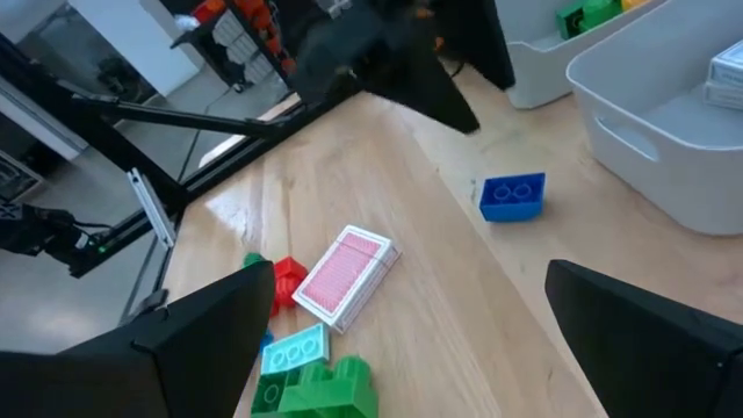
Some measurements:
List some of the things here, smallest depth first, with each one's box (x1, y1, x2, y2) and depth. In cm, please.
green toy block: [279, 356, 378, 418], 24.4 cm
blue toy block: [479, 173, 546, 222], 29.0 cm
green toy block: [251, 369, 300, 418], 29.2 cm
gray plastic bin: [568, 0, 743, 235], 29.8 cm
blue toy block: [261, 323, 330, 375], 31.7 cm
gray plastic bin: [495, 0, 666, 109], 33.7 cm
red toy block: [274, 257, 308, 282], 36.6 cm

